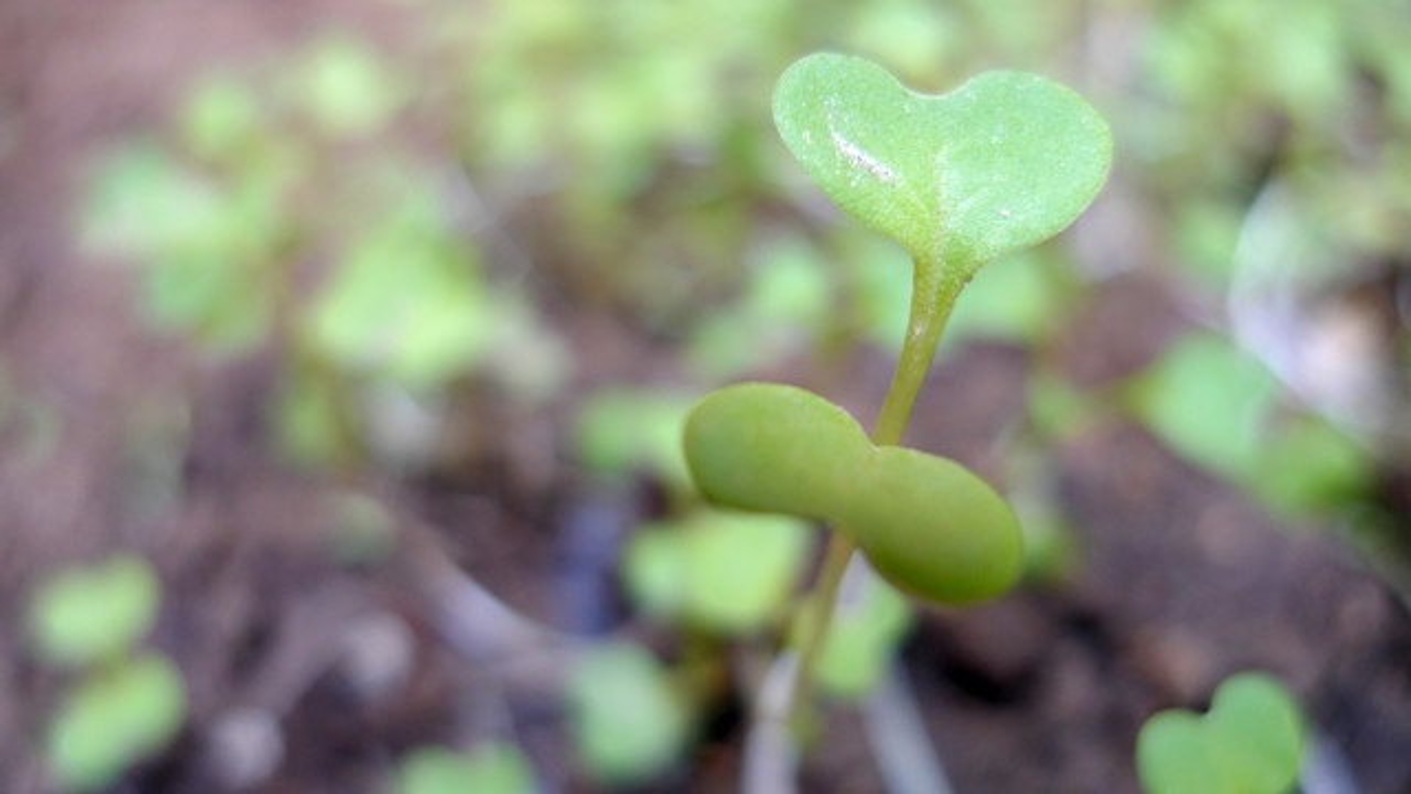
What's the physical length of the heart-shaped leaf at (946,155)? 17 millimetres
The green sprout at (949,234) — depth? 77 millimetres
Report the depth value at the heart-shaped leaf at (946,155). 78 millimetres
